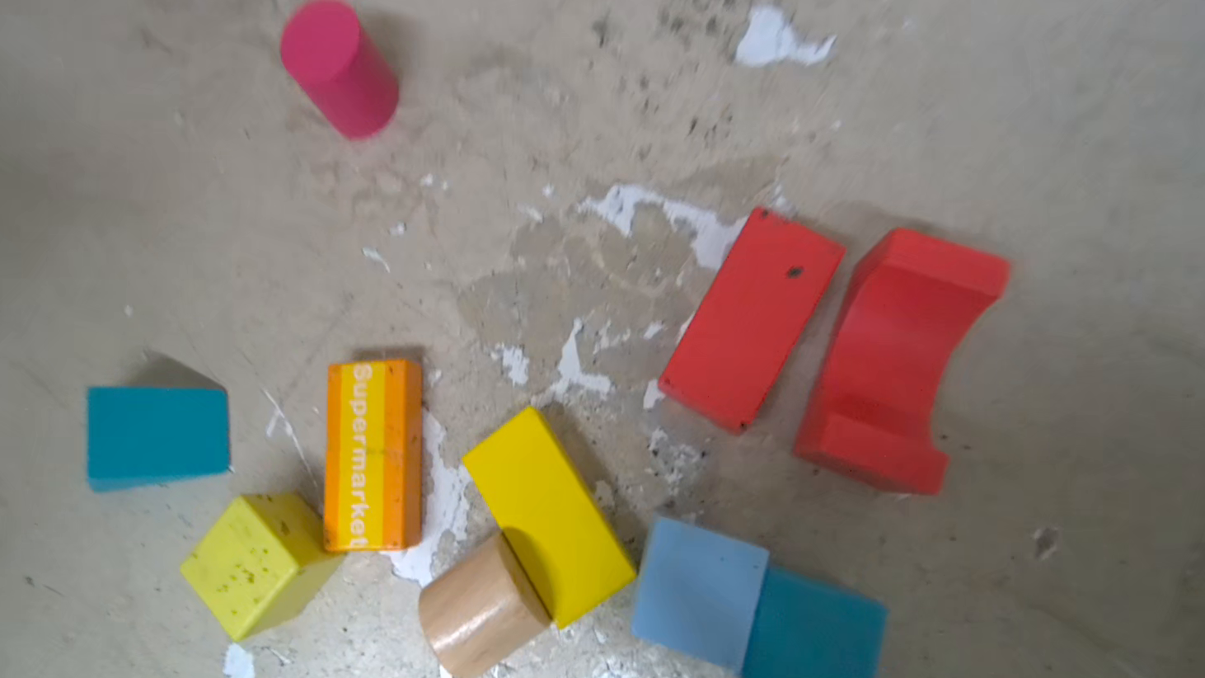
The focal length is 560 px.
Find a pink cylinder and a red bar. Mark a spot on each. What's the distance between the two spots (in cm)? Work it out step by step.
Pink cylinder: at (340, 67), depth ≈ 18.3 cm
Red bar: at (751, 321), depth ≈ 16.6 cm
Offset in the image plane ≈ 15.2 cm
Depth offset = 18.3 - 16.6 = 1.7 cm
Distance = √(offset in the image plane² + depth offset²) = √(15.2² + 1.7²) = 15.3 cm
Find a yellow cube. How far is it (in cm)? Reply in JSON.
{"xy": [253, 564], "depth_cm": 16.8}
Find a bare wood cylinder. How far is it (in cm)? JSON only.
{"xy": [482, 608], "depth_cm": 15.7}
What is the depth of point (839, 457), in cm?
14.3
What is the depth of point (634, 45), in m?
0.199
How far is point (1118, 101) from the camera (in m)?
0.170
